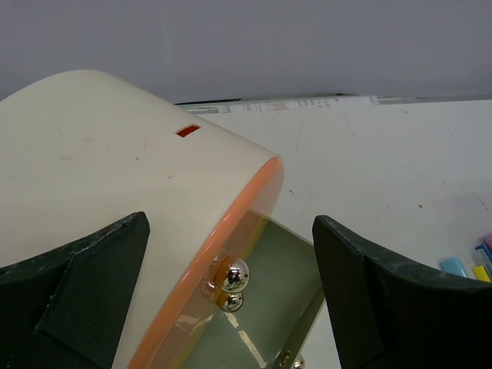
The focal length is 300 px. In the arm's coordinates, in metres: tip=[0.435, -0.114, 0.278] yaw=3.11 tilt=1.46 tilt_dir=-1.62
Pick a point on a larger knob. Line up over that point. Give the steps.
Larger knob: pixel (231, 278)
Spot straight below the gripper: (228, 227)
Gap right in the image ~ 0.005 m
Gap up in the image ~ -0.015 m
Image right, in the arm's axes = (cos(yaw), sin(yaw)) = (cos(3.11), sin(3.11)) = (-1.000, 0.032)
Image up, in the arm's axes = (-sin(yaw), cos(yaw)) = (-0.032, -1.000)
Move = gap right * image right + gap up * image up = 0.005 * (-1.000, 0.032) + (-0.015) * (-0.032, -1.000) = (-0.005, 0.015) m
New position = tip + move = (0.435, -0.114) + (-0.005, 0.015) = (0.430, -0.099) m
Distance to move = sqrt((-0.005)**2 + 0.015**2) = 0.016 m
Lined up before the move (within 0.02 m)? 0.016 < 0.02, so yes
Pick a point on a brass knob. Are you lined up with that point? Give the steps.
Brass knob: pixel (229, 303)
Spot straight below the gripper: (228, 227)
Gap right in the image ~ 0.010 m
Gap up in the image ~ -0.014 m
Image right, in the arm's axes = (cos(yaw), sin(yaw)) = (cos(3.11), sin(3.11)) = (-1.000, 0.032)
Image up, in the arm's axes = (-sin(yaw), cos(yaw)) = (-0.032, -1.000)
Move = gap right * image right + gap up * image up = 0.010 * (-1.000, 0.032) + (-0.014) * (-0.032, -1.000) = (-0.010, 0.014) m
New position = tip + move = (0.435, -0.114) + (-0.010, 0.014) = (0.425, -0.100) m
Distance to move = sqrt((-0.010)**2 + 0.014**2) = 0.017 m
Lined up (within 0.02 m)? 0.017 < 0.02, so yes
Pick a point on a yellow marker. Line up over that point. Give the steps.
Yellow marker: pixel (480, 273)
Spot straight below the gripper: (228, 227)
Gap right in the image ~ 0.369 m
Gap up in the image ~ 0.061 m, ignoring height (the point only appears below the landing spot because of the viewpoint)
Image right, in the arm's axes = (cos(yaw), sin(yaw)) = (cos(3.11), sin(3.11)) = (-1.000, 0.032)
Image up, in the arm's axes = (-sin(yaw), cos(yaw)) = (-0.032, -1.000)
Move = gap right * image right + gap up * image up = 0.369 * (-1.000, 0.032) + 0.061 * (-0.032, -1.000) = (-0.371, -0.049) m
New position = tip + move = (0.435, -0.114) + (-0.371, -0.049) = (0.064, -0.163) m
Distance to move = sqrt((-0.371)**2 + (-0.049)**2) = 0.374 m
Lined up before the move (within 0.02 m)? 0.374 >= 0.02, so no
